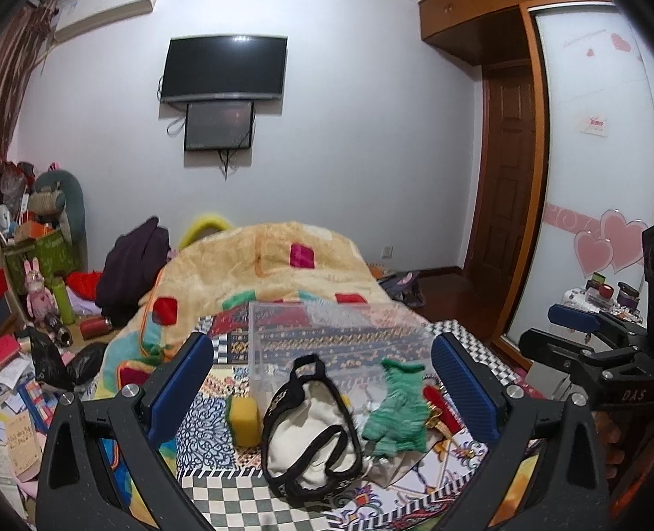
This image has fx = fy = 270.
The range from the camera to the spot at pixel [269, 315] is 0.40 m.
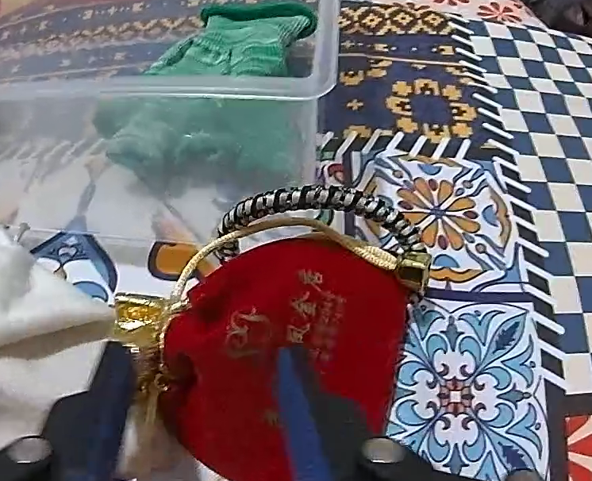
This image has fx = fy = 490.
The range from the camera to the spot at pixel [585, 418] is 0.13 m.
